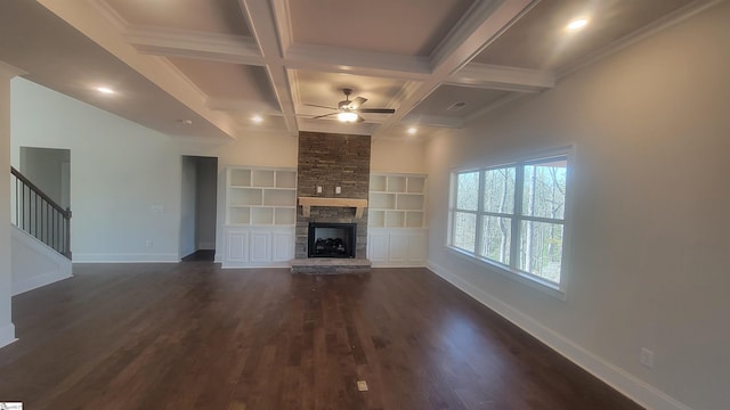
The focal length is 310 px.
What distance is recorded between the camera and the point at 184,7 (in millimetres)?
2266

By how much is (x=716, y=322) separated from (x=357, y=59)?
3324 mm

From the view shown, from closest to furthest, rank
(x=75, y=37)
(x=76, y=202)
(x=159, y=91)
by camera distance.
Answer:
(x=75, y=37)
(x=159, y=91)
(x=76, y=202)

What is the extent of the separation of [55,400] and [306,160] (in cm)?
488

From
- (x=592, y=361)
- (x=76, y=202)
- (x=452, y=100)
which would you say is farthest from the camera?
(x=76, y=202)

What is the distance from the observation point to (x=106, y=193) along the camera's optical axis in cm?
609

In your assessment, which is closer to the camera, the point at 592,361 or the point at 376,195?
the point at 592,361

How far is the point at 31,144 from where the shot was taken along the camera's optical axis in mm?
5844

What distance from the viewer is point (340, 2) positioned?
220cm

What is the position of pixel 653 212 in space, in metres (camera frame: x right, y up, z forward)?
(2.22, -0.06, 2.36)

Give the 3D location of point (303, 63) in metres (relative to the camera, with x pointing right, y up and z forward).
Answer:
(-0.57, 1.33, 2.86)

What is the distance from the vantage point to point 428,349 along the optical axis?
3.10 meters

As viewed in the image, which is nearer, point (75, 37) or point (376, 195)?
point (75, 37)

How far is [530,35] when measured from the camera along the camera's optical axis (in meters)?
2.50

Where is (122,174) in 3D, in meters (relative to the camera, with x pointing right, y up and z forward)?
(-4.86, 0.61, 6.13)

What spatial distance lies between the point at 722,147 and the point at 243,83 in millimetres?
4383

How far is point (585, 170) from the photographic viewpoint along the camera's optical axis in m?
2.96

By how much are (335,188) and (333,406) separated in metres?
4.64

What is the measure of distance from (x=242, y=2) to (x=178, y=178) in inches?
210

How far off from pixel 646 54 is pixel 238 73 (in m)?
3.85

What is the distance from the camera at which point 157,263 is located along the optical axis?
6.20 meters

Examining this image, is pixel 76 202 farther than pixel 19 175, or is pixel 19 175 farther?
pixel 76 202

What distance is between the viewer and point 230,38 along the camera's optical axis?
268 centimetres
